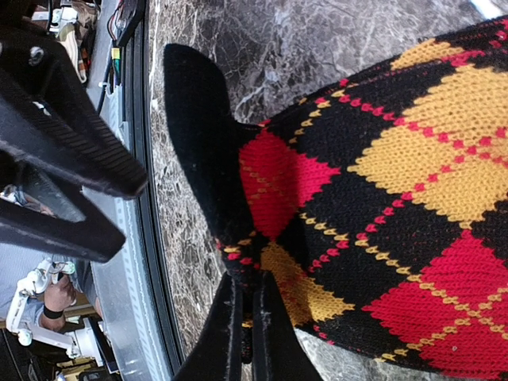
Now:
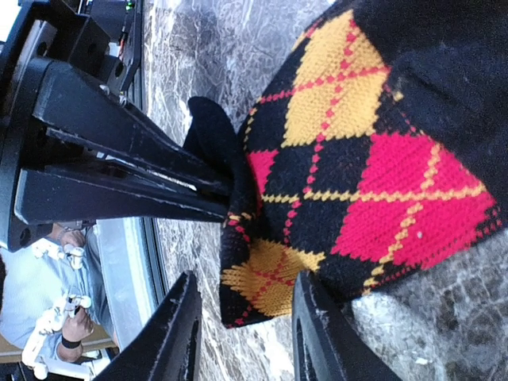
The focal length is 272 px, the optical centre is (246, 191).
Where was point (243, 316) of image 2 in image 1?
moved
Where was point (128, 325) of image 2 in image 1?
[115, 302]
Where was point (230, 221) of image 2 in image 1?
moved
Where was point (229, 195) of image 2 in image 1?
moved
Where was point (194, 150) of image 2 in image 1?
moved
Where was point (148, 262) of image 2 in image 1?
[142, 243]
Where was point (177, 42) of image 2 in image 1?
out of view
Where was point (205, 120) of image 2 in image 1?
moved
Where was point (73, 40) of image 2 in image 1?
moved
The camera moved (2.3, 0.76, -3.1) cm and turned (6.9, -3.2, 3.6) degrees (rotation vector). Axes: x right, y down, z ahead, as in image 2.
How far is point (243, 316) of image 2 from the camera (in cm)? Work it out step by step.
Same point in image 1: it moved, so can't triangulate
Depth: about 8.8 cm
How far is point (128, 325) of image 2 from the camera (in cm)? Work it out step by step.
Same point in image 1: (115, 302)
Lens distortion: too large to triangulate
Depth: about 39.1 cm
